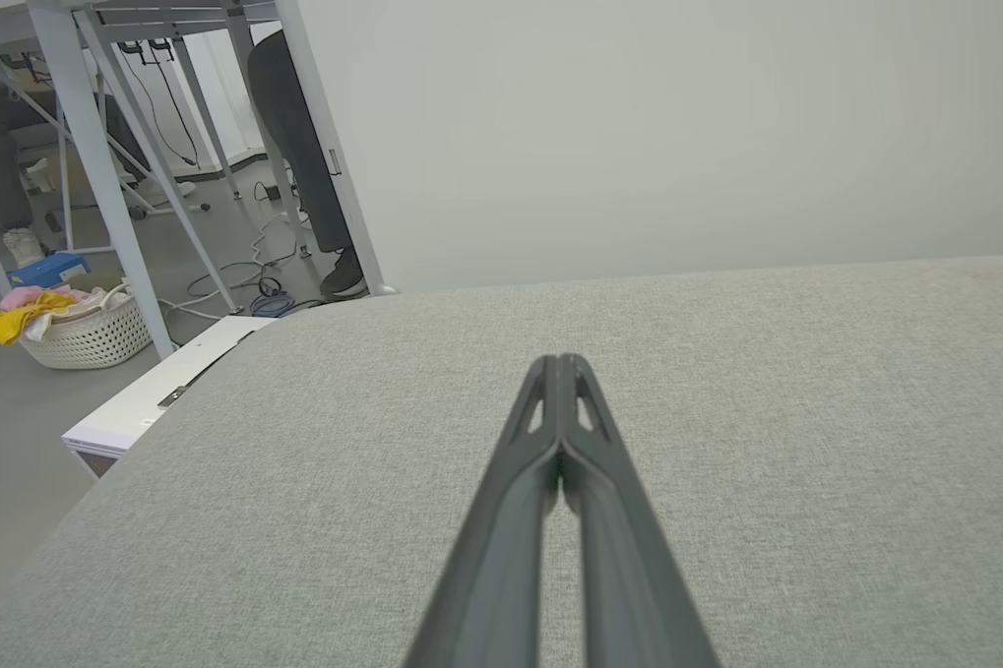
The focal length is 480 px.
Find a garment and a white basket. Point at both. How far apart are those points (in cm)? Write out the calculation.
Garment: pixel (13, 321), depth ≈ 102.2 cm
White basket: pixel (92, 342), depth ≈ 109.4 cm
Difference in the image plane ≈ 13.9 cm
Depth difference = 109.4 - 102.2 = 7.2 cm
Distance = sqrt(difference in the image plane^2 + depth difference^2) = sqrt(13.9^2 + 7.2^2) = 15.7 cm
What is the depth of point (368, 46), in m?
0.58
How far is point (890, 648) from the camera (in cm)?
18.5
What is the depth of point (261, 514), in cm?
27.6
